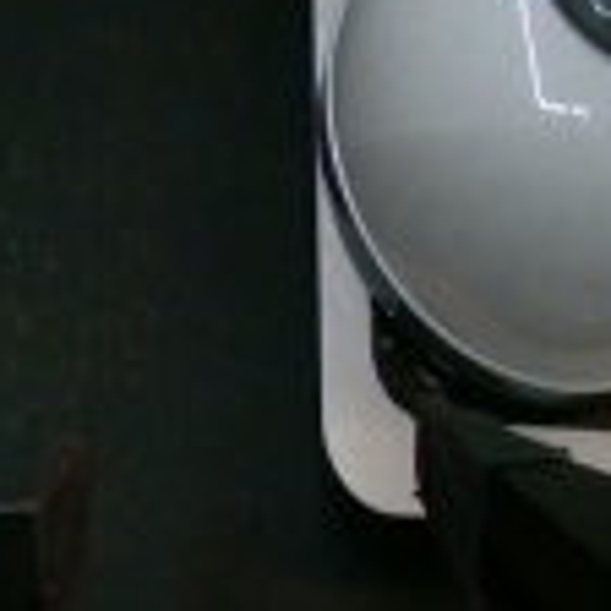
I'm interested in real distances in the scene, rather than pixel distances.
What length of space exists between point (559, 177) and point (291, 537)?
0.347 feet

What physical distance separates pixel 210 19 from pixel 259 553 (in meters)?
0.14

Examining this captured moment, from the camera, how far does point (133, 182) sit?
269 mm

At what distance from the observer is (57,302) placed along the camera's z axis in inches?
9.98

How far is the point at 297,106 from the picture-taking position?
0.944 ft

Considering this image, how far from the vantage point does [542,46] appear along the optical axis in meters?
0.20

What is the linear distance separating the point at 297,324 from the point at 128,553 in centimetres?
7.3

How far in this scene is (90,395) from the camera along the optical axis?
247 millimetres

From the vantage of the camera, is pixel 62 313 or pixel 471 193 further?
pixel 62 313

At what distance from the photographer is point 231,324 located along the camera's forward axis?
0.858 ft

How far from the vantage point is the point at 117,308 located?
0.842 ft

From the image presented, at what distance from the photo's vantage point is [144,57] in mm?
284

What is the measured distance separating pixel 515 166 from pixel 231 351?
0.321ft

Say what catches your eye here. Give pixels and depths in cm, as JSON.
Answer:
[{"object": "kettle", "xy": [575, 84], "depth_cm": 19.4}]

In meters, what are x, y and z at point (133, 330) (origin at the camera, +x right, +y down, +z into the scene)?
(-0.052, 0.006, 0.255)

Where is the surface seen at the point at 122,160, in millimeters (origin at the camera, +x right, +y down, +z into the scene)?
(-59, -35, 271)
